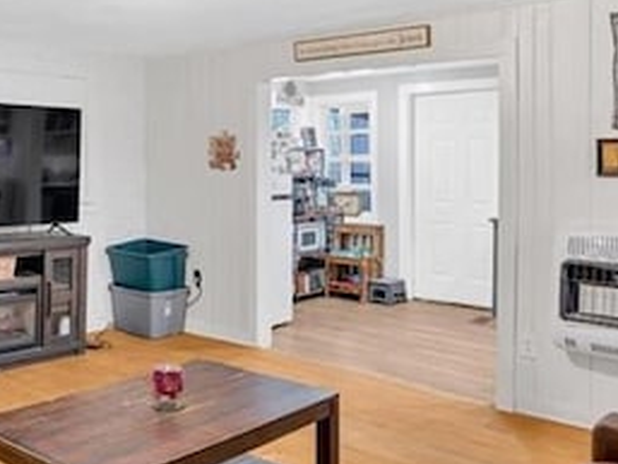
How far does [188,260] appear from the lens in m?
5.95

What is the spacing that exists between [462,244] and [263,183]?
2.76 m

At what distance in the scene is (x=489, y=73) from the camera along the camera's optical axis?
7419 millimetres

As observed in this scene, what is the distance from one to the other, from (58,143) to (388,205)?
3.93m

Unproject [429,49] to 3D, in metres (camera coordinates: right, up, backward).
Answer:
(0.68, 1.11, -4.66)

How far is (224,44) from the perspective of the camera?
543 cm

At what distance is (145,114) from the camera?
6.15m

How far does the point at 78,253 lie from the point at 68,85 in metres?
1.38

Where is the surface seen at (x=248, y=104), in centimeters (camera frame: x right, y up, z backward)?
(-48, 96, -552)

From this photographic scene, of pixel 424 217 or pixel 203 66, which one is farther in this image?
pixel 424 217

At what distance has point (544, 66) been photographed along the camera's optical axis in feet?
14.3

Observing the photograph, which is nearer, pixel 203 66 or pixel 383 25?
pixel 383 25

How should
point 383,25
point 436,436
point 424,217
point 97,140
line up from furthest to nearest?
point 424,217 > point 97,140 > point 383,25 > point 436,436

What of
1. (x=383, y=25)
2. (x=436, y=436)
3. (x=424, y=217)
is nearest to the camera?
(x=436, y=436)

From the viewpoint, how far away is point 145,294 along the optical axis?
5620mm

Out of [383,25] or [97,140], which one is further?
[97,140]

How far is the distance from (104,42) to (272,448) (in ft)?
10.3

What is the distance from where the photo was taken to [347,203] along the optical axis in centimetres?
823

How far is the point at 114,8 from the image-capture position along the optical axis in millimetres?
4012

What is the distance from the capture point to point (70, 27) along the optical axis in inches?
178

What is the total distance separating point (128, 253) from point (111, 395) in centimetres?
305

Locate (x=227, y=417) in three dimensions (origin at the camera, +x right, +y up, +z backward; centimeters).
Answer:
(-31, -66, -265)

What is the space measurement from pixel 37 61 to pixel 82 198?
114cm
